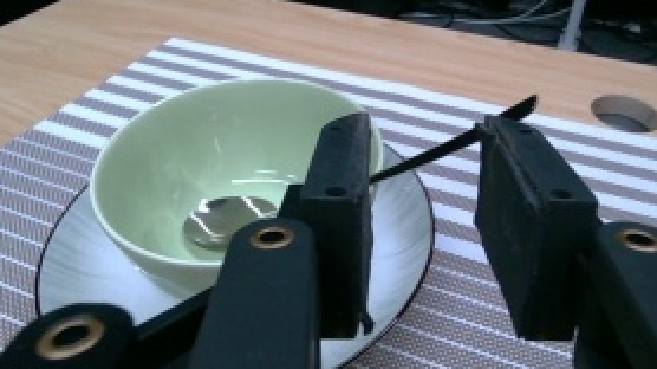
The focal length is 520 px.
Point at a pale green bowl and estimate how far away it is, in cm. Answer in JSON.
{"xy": [220, 143], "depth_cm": 27.0}
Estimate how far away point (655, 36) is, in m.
1.901
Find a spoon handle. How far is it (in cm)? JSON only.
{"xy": [438, 150], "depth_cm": 18.5}
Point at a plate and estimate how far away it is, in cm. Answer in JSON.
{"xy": [88, 275], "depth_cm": 23.7}
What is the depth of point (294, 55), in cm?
44.1
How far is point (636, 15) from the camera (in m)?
1.976
